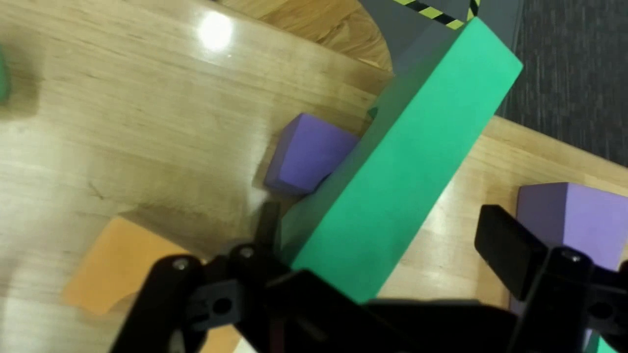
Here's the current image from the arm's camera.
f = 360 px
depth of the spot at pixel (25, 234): 171 mm
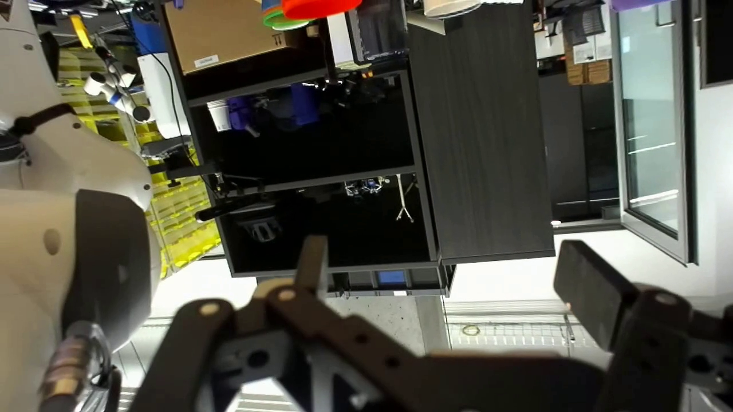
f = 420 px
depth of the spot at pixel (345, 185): 1601 mm
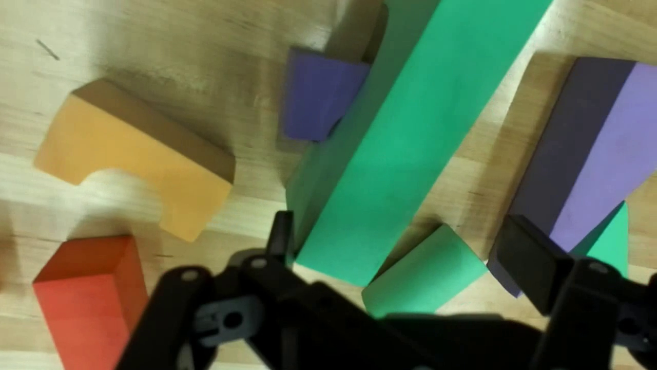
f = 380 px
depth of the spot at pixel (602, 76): 206 mm
